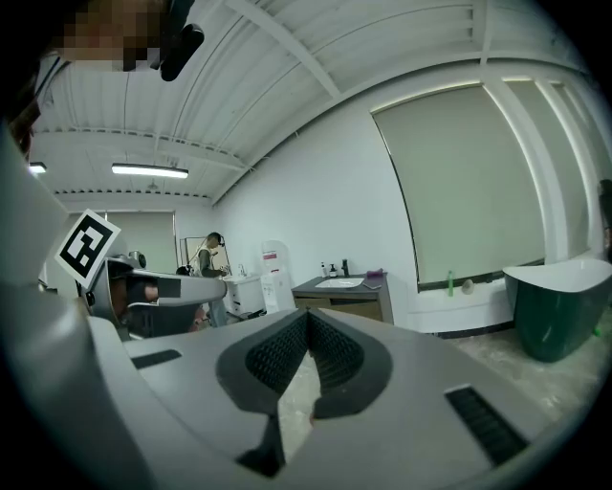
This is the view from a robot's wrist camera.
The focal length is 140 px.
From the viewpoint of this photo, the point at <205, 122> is 137 centimeters away.
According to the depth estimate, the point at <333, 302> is 112 centimeters from the camera.
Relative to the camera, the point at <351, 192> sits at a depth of 145 centimeters.
